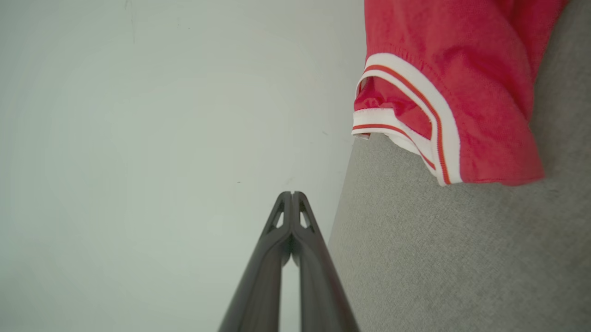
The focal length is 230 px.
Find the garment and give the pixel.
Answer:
(461, 83)

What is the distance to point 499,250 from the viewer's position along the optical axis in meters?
0.138

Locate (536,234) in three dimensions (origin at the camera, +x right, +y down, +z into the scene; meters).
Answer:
(0.132, 0.037, 0.117)

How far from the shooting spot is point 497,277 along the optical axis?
139 millimetres

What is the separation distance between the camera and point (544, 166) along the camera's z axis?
0.374 feet

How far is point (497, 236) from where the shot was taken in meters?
0.140

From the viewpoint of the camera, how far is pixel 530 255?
119mm

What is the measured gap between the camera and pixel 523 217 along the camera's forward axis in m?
0.124

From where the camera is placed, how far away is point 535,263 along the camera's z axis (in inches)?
4.56

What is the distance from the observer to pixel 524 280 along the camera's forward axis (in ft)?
0.398

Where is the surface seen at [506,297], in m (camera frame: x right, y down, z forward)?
(0.129, 0.080, 0.131)
